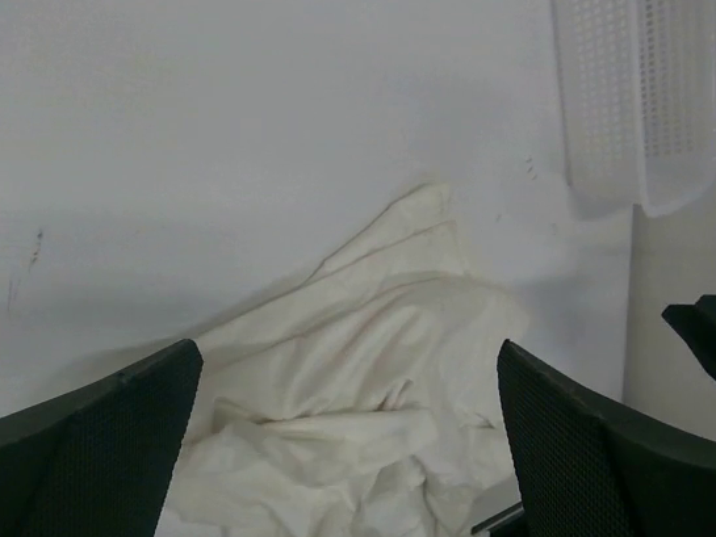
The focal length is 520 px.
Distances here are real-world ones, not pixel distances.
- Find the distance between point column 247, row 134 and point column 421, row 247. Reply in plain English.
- Estimated: 188 mm.
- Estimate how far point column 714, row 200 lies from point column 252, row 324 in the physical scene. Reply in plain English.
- About 700 mm, straight-line.
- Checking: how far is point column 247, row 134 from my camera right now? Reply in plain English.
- 357 mm or so.
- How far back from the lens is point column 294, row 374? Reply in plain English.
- Its depth is about 356 mm.
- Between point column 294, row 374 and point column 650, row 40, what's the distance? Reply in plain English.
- Straight line: 726 mm.
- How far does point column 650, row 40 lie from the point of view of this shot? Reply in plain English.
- Close to 742 mm.
